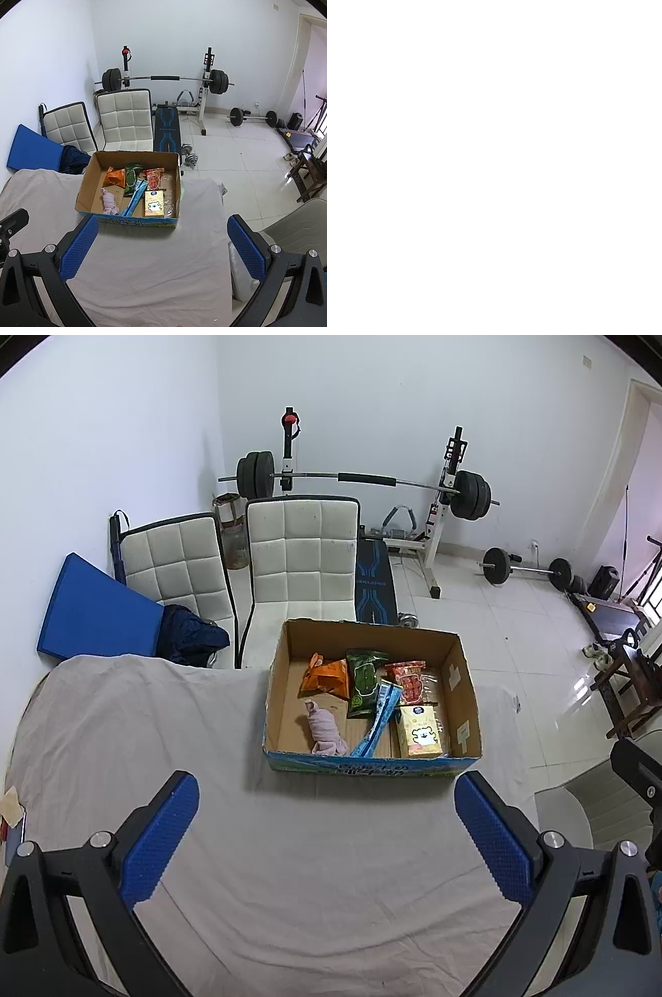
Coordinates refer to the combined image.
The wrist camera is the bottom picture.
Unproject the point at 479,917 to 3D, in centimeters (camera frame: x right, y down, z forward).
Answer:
(25.3, 41.2, 34.8)

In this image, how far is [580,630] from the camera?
1.903 m

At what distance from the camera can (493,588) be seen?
2.100 meters

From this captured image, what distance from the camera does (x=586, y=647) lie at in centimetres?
175.0

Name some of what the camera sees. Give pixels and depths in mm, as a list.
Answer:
- barbell rack [367,480]: 1567 mm
- grey cloth [271,870]: 397 mm
- cardboard box [468,692]: 510 mm
- green bag [364,681]: 574 mm
- blue mat [93,610]: 698 mm
- yellow bear-print pack [422,732]: 508 mm

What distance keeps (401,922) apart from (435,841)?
0.491ft

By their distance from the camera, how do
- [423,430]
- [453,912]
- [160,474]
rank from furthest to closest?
[423,430], [160,474], [453,912]

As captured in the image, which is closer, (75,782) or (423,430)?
(75,782)

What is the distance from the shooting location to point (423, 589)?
78.77 inches

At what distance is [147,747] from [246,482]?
152.0 cm

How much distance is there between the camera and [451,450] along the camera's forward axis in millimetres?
1422

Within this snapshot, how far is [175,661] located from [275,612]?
0.428m

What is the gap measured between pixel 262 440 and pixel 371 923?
2291mm

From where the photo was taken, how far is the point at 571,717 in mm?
1431

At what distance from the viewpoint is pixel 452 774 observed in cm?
50.2

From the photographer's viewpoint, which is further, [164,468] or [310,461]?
[310,461]

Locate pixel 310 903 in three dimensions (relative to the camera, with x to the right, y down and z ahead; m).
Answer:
(-0.029, 0.353, 0.368)

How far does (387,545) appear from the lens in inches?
83.97
